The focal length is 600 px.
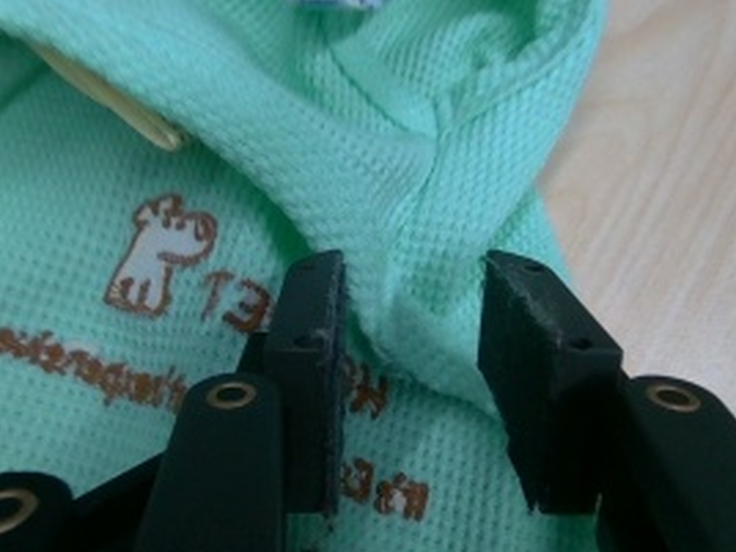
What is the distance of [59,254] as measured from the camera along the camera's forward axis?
10.5cm

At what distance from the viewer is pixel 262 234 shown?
11.4cm

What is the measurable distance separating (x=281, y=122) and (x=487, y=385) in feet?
0.210

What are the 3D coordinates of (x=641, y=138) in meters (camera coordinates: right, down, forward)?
(0.071, -0.036, 0.155)

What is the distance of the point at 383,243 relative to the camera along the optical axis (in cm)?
11.5

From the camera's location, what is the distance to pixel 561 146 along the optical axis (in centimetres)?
15.0

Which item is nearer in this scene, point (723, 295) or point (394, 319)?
point (394, 319)

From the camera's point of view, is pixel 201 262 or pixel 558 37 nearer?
pixel 201 262

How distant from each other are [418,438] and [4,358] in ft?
0.228

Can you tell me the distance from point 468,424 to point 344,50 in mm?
96

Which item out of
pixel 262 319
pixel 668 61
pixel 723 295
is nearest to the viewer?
pixel 262 319

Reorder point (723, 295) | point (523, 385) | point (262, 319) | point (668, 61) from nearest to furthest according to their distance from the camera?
point (523, 385), point (262, 319), point (723, 295), point (668, 61)

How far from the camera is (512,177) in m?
0.124

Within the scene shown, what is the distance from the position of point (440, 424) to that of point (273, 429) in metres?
0.044

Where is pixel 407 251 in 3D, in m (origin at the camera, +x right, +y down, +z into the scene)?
(0.008, -0.005, 0.116)

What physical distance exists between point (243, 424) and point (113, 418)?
0.043m

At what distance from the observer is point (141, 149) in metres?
0.119

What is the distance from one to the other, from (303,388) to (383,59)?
0.103 m

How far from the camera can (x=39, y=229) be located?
0.107m

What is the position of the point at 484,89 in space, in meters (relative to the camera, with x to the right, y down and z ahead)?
(0.027, -0.043, 0.138)

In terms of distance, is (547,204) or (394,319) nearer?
(394,319)

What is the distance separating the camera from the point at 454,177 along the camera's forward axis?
0.125 m

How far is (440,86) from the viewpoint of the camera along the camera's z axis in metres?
0.146
